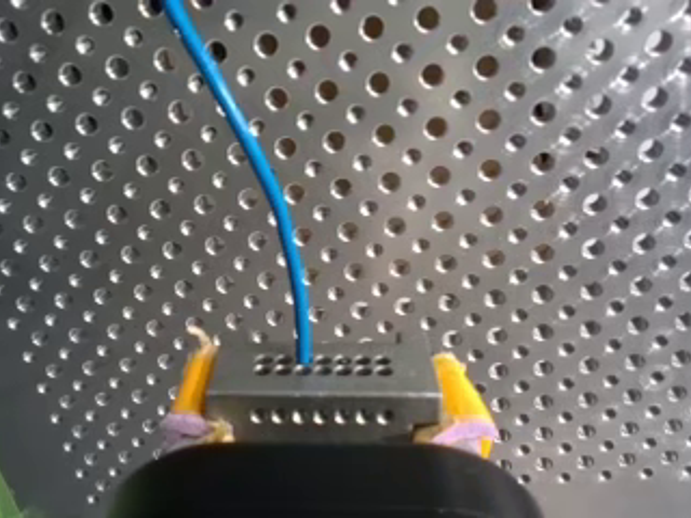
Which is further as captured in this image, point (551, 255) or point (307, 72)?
point (551, 255)

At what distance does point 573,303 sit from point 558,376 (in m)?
0.040

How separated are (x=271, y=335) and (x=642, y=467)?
198mm

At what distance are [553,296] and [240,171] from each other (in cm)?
14.7

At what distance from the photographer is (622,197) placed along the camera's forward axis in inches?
10.55

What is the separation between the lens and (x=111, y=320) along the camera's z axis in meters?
0.310

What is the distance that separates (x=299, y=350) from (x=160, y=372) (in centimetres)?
22.1

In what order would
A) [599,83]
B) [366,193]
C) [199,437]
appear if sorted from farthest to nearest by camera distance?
[366,193], [599,83], [199,437]

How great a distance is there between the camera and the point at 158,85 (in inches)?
10.12

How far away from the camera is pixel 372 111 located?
0.257 meters

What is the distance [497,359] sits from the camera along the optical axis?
0.307m

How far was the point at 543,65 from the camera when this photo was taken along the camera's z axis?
249 mm

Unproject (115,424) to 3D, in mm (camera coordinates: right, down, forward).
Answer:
(-124, 89, 343)

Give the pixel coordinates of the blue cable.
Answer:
(273, 184)

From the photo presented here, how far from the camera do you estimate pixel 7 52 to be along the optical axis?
0.254 meters

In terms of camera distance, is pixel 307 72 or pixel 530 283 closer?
pixel 307 72

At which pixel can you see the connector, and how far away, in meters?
(320,396), 0.113 meters

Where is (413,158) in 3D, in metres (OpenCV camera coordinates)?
(0.028, -0.041, 0.269)

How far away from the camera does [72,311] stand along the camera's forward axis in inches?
12.16
